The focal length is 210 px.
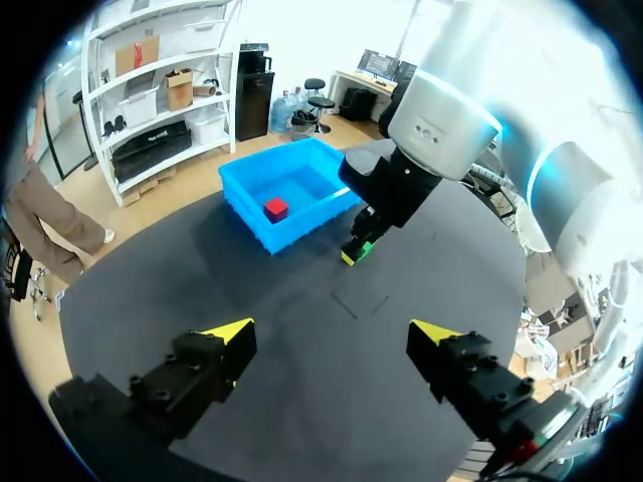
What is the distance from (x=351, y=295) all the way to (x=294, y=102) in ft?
7.075

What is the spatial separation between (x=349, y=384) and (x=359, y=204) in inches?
12.97

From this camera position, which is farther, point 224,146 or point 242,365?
point 224,146

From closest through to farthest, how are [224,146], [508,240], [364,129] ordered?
[508,240], [224,146], [364,129]

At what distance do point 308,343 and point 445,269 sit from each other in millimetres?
301

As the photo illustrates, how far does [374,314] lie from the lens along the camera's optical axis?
0.293m

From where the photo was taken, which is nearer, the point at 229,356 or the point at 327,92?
the point at 229,356

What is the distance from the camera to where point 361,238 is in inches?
10.12

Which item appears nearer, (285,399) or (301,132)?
(285,399)

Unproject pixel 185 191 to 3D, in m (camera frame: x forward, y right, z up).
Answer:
(1.232, -1.055, 0.394)

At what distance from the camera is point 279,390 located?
20.1 cm

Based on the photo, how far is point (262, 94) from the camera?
145.9cm

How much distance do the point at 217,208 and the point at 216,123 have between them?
4.890 ft

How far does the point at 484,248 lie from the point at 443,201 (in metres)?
0.179

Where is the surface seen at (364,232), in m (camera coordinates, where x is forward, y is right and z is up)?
(0.248, 0.039, 0.016)

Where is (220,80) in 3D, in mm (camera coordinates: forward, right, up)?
(1184, -928, 1385)

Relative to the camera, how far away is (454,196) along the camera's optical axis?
22.74 inches

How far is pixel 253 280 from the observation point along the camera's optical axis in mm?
281

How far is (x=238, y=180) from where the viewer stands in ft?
1.108

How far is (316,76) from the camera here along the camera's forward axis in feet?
6.108

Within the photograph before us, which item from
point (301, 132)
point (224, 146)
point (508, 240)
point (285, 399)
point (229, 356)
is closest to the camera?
point (229, 356)

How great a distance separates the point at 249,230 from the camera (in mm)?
328

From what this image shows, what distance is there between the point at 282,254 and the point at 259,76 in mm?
1800
